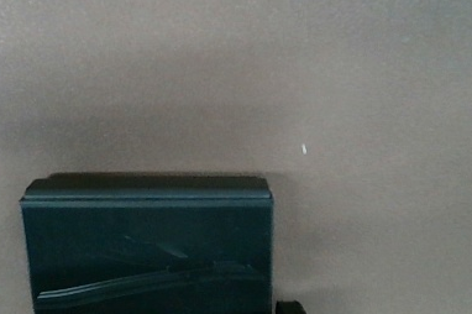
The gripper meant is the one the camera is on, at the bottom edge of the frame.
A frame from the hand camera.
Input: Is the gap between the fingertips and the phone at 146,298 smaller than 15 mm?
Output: no
